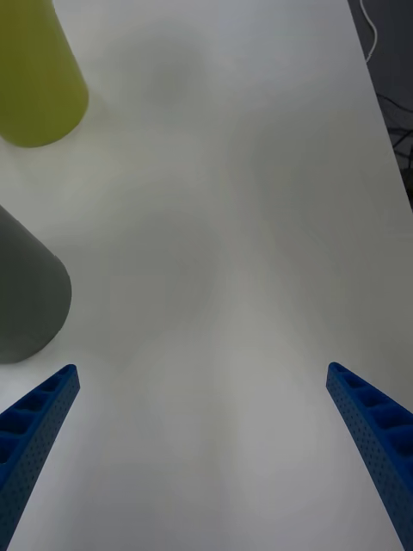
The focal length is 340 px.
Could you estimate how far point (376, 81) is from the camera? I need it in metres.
1.431 m

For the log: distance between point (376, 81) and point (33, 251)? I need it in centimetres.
162.9 cm

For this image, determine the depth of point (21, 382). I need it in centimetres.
40.8 cm

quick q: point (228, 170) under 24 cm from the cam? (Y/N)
N

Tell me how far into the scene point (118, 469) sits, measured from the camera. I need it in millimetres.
362 mm

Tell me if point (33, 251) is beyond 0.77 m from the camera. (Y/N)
N

